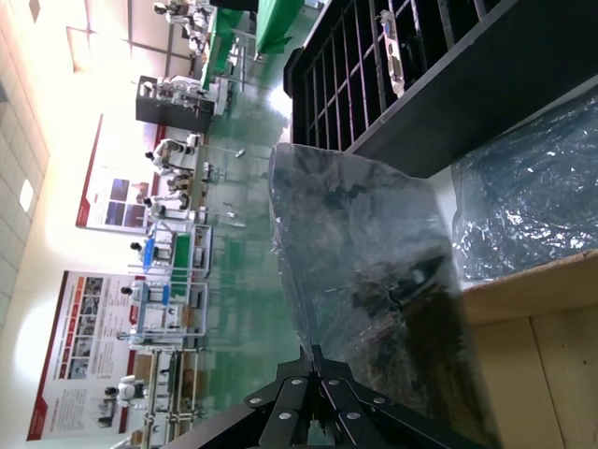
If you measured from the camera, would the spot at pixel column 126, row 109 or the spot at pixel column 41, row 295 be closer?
the spot at pixel column 41, row 295

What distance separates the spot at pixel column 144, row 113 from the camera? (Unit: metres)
7.05 meters

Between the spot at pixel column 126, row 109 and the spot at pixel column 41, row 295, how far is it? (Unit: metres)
3.80 meters

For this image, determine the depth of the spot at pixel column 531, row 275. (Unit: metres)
0.23 meters

